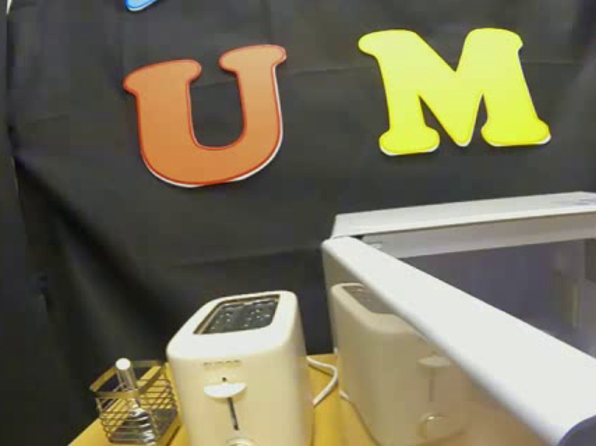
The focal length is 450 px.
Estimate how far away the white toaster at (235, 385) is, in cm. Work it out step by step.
Actual span ~ 12.0 cm
Edge pixels: (179, 395), (306, 374)
Span in pixels = sqrt((306 - 179)**2 + (395 - 374)**2) = 129 px
Distance = focal length * actual span / span in pixels = 450 * 12.0 / 129 = 41.9 cm
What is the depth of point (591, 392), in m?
0.09
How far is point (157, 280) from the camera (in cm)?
78.0
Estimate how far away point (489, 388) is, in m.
0.11
